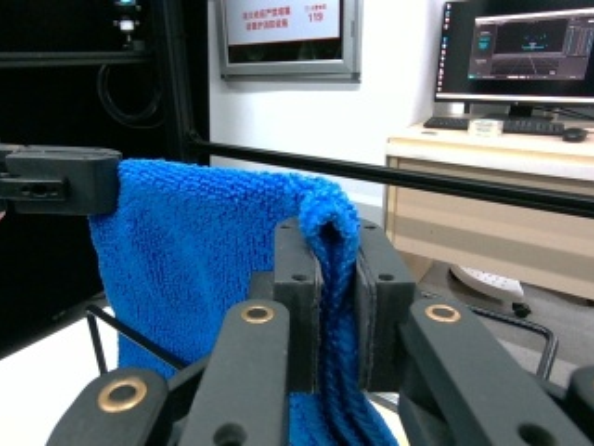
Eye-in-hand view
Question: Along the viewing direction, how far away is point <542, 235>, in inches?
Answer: ~46.9in

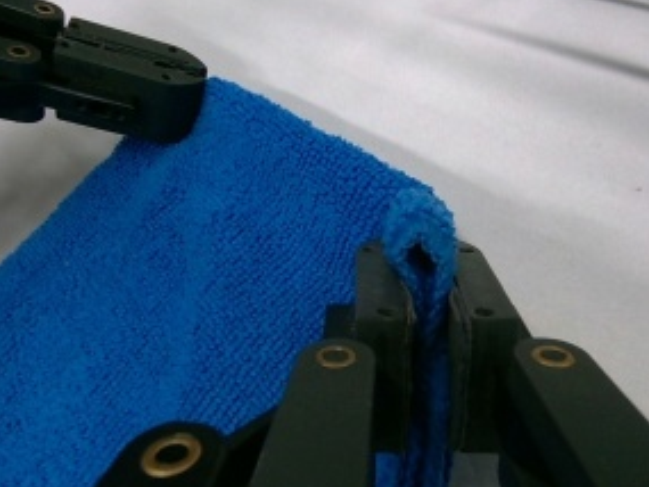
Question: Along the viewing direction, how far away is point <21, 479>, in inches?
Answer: ~4.3in

